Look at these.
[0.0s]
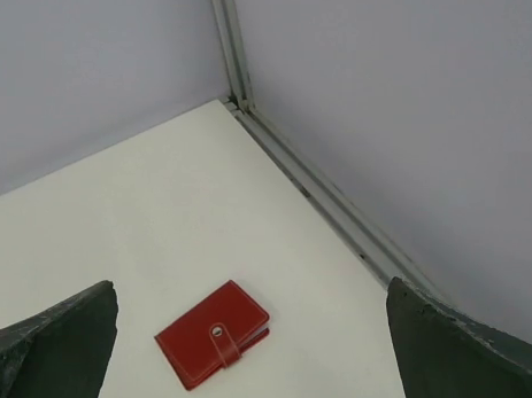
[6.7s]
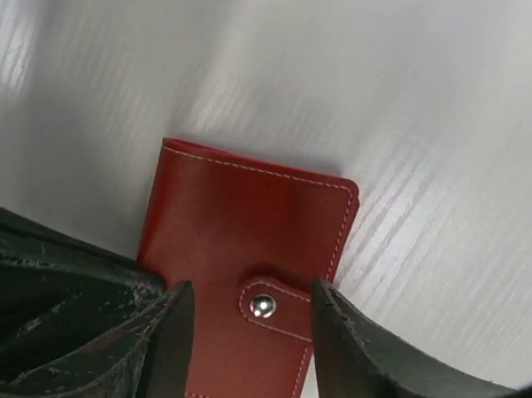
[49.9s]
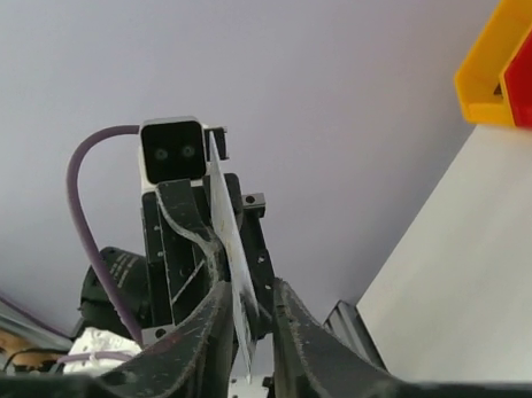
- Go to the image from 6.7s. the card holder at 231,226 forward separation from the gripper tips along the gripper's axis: 1.1 inches
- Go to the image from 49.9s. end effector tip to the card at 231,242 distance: 1.7 inches
